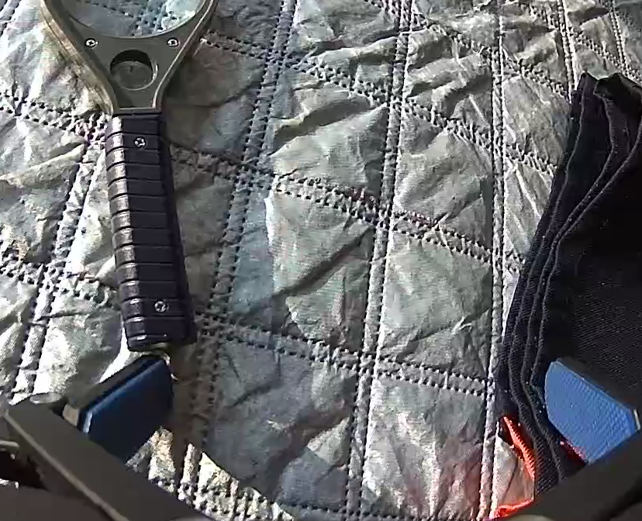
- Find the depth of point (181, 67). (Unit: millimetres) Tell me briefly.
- Along the camera's viewing axis, point (181, 67) is 181mm out.
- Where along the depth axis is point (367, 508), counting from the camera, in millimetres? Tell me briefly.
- The camera sees point (367, 508) at a depth of 167mm.
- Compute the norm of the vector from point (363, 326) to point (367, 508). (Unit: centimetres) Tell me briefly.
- Taking depth into account, point (363, 326) and point (367, 508) are 5.9cm apart.
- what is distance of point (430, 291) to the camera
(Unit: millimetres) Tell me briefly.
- Looking through the camera, point (430, 291) is about 197mm away.
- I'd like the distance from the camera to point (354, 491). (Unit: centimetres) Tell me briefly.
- Point (354, 491) appears at a camera distance of 16.7cm.
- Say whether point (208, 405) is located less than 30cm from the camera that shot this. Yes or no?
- Yes
